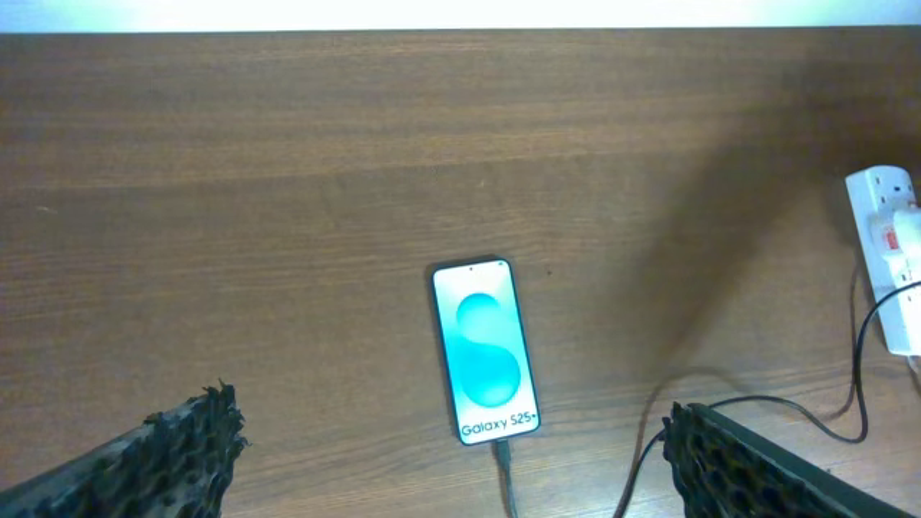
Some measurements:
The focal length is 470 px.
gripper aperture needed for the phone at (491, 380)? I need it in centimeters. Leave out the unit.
7.4
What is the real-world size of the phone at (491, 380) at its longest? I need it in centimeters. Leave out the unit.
15.8
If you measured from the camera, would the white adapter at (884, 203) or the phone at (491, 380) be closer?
phone
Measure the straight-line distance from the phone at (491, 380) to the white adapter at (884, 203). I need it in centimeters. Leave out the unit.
47.9
